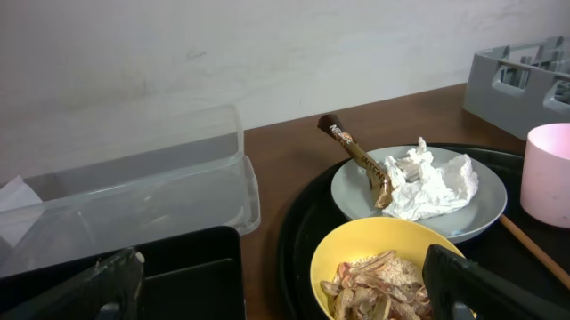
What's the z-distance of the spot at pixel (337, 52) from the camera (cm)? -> About 59.0 centimetres
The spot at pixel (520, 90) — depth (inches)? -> About 16.8 inches
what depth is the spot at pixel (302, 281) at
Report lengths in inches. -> About 11.0 inches
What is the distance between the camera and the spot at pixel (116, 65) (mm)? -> About 530 millimetres
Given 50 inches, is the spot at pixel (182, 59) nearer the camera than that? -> Yes
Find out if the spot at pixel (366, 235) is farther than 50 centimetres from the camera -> No
